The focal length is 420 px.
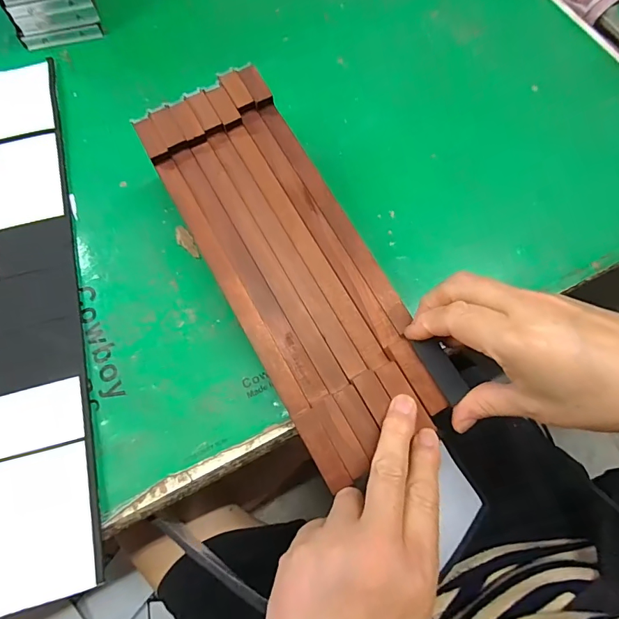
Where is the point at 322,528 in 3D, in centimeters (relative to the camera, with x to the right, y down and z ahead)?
(0.7, 11.7, 22.3)

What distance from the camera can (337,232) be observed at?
12.13 inches

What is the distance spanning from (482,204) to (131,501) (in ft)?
1.242

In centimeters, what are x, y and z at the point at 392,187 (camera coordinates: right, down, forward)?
(7.5, -11.1, 38.0)

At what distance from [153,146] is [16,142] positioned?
0.220 metres

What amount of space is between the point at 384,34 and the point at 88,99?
315 millimetres

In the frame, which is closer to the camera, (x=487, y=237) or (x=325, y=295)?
(x=325, y=295)

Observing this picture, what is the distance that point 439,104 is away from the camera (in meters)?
0.420

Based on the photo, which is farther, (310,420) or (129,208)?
(129,208)

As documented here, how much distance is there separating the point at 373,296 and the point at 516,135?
0.810 feet

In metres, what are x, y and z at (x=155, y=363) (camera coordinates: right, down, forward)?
(-0.122, 0.043, 0.331)

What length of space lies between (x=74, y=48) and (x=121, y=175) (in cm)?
18.0

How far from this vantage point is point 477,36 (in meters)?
0.446

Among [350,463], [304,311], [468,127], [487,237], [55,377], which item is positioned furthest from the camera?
[468,127]

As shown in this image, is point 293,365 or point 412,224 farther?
point 412,224

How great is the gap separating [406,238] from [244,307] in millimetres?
162

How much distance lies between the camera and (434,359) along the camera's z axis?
27.2 centimetres

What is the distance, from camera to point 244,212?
0.307 metres

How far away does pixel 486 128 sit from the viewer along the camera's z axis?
407 millimetres

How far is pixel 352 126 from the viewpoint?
0.406 meters

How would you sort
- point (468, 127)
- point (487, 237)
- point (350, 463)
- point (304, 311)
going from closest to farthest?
point (350, 463), point (304, 311), point (487, 237), point (468, 127)

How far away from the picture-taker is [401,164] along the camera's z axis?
1.283 feet

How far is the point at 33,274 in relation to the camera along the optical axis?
1.164ft
